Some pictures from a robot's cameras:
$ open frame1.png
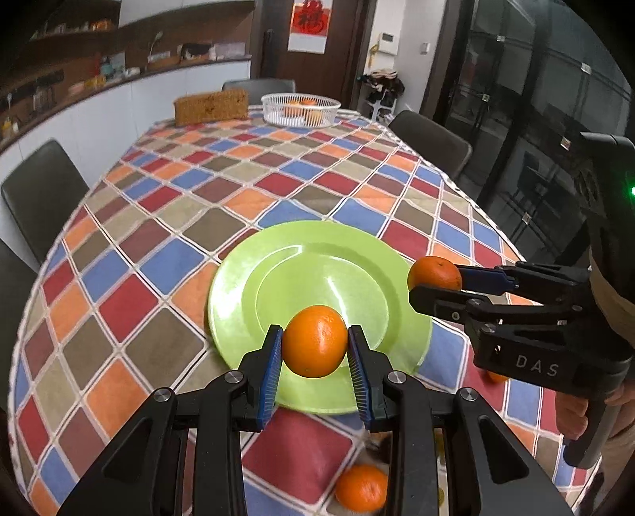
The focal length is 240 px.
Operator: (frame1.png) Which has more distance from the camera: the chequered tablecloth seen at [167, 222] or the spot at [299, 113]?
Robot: Probably the spot at [299, 113].
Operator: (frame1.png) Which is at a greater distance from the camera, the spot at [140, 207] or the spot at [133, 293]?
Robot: Looks like the spot at [140, 207].
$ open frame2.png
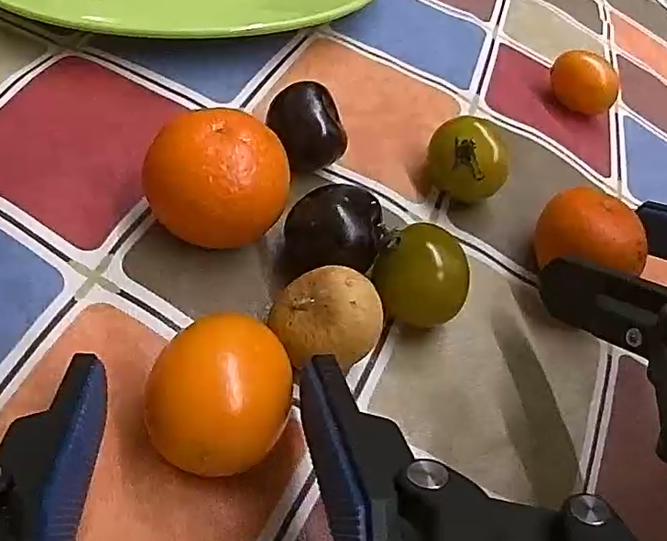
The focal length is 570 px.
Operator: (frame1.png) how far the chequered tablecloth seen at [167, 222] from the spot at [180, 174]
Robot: About 0.164 m.
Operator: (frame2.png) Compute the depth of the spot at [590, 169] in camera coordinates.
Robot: 0.229 m from the camera.
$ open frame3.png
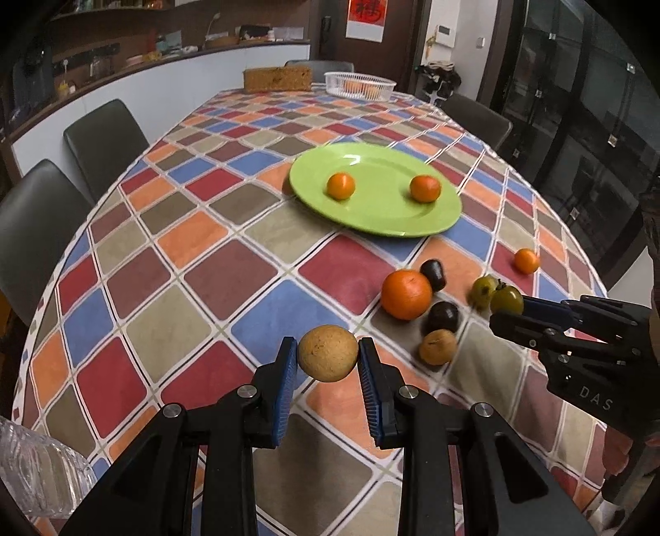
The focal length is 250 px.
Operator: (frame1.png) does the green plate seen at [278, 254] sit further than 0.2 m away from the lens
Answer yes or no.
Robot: yes
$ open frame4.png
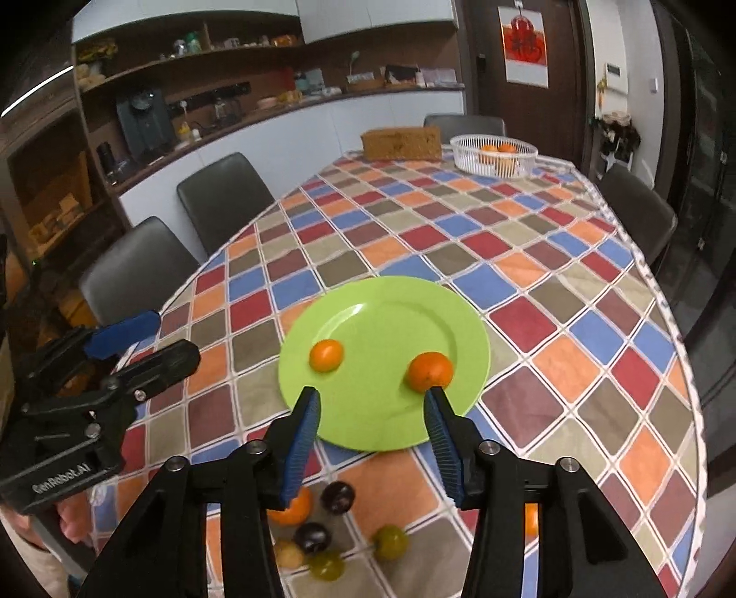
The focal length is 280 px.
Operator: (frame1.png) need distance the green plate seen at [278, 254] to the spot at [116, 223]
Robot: Around 0.287 m, point to point.
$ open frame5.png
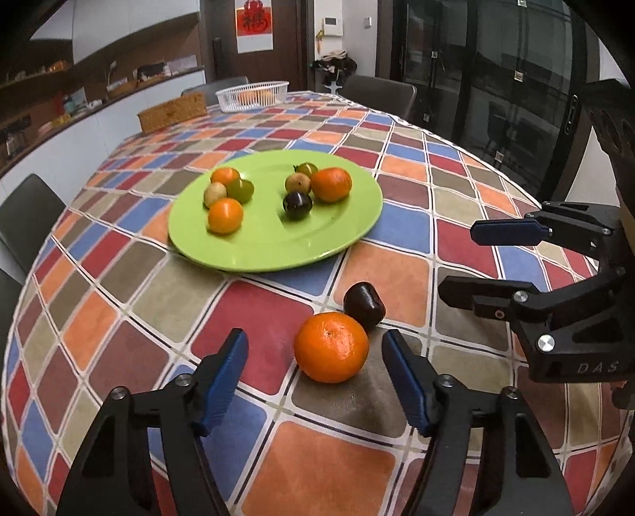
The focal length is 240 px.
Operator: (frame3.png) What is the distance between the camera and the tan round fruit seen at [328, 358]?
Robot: It's about 0.107 m away.
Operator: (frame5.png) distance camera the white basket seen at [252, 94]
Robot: About 0.593 m from the camera.
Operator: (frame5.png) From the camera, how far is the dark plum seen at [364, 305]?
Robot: Estimated at 0.145 m.
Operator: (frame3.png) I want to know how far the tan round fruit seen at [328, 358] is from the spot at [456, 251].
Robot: approx 0.216 m
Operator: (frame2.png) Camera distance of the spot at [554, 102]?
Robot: Close to 0.252 m.
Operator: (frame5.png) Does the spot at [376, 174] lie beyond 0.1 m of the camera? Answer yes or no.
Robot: yes
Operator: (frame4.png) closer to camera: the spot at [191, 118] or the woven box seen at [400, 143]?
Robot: The nearer one is the woven box seen at [400, 143].
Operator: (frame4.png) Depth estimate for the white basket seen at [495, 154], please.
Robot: About 0.569 m.
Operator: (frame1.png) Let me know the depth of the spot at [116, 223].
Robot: 0.294 m, roughly.
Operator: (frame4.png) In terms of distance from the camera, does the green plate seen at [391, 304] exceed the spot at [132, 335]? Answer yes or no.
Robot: yes
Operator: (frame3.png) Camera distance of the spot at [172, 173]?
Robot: It's about 0.327 m away.
